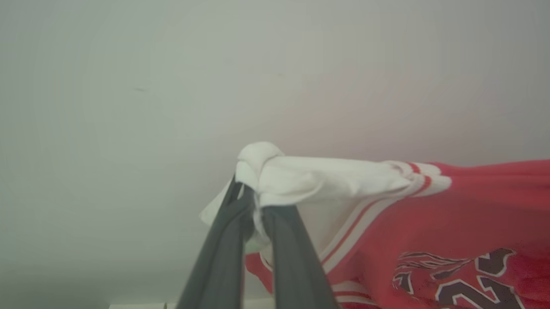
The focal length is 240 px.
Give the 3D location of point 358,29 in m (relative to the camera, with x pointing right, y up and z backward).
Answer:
(0.070, 0.104, -0.200)

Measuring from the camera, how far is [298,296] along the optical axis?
5.6 cm

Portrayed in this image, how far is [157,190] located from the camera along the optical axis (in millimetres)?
272

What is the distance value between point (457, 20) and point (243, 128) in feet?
0.681

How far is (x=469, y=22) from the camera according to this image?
199 mm

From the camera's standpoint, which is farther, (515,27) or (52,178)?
(52,178)

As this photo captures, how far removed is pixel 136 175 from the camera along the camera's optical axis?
0.262 m

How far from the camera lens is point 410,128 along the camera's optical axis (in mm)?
246

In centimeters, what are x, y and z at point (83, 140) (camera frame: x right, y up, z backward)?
(-19.6, 1.4, -23.9)

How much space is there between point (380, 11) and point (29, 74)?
1.022 ft

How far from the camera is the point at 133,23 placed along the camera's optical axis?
19.0 cm

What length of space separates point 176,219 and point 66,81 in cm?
18.1

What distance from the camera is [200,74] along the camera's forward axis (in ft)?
0.695

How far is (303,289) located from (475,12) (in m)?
0.260

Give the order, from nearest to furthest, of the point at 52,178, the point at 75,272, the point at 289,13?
the point at 289,13 → the point at 52,178 → the point at 75,272

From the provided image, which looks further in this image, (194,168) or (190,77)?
(194,168)

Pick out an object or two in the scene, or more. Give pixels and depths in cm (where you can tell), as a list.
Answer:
- garment (473, 216)
- plain pale wall (150, 77): 21.2 cm

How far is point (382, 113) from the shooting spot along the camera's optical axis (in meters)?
0.237
